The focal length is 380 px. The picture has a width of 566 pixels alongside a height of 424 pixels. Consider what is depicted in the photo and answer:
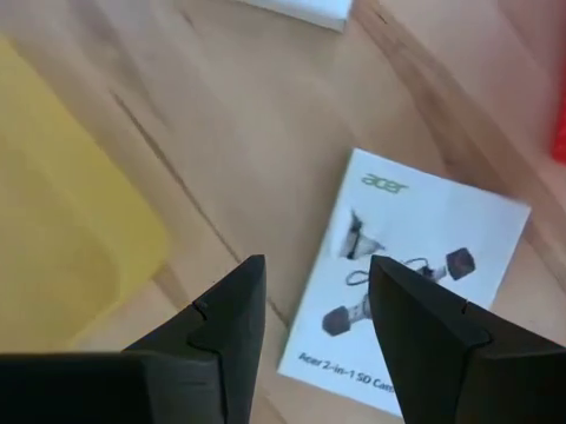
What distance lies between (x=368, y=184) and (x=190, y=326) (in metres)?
0.131

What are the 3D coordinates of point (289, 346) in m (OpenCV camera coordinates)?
(0.003, 0.068, 0.194)

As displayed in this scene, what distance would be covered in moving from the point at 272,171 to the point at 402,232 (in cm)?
7.1

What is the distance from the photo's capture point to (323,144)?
193 millimetres

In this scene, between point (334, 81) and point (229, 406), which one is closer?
point (229, 406)

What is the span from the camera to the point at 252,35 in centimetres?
19.3

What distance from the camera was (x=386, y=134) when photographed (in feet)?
0.621

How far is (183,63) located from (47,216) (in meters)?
0.114

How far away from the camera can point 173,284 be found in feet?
0.688

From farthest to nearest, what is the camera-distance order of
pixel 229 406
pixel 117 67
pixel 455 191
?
pixel 117 67 > pixel 455 191 > pixel 229 406

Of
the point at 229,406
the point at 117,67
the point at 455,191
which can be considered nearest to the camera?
the point at 229,406

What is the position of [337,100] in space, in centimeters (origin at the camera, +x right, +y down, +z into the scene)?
(2.7, -5.5, 19.1)

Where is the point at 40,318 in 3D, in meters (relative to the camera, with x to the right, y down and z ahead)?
(-0.139, 0.061, 0.221)

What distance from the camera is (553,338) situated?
7.41 inches

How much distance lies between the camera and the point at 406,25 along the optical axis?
0.183 meters

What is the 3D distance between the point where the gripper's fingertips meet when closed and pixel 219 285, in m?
0.035

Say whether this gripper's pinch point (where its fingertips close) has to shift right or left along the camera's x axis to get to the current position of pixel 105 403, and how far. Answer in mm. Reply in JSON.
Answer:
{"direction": "left", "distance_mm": 29}

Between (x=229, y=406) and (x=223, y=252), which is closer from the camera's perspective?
(x=229, y=406)

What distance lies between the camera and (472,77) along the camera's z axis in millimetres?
182

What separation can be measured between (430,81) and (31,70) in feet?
0.689

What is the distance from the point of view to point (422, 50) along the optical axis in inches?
7.22

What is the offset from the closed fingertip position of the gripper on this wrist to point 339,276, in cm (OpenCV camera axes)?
(1.5, 1.3, 7.7)

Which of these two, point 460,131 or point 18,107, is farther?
point 18,107

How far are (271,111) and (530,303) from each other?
0.160 m

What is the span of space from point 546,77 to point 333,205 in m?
0.117

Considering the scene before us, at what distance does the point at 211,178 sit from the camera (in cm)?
20.2

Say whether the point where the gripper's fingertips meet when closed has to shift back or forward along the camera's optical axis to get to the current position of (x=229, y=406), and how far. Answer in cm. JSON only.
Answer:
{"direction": "back", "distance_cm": 4.3}
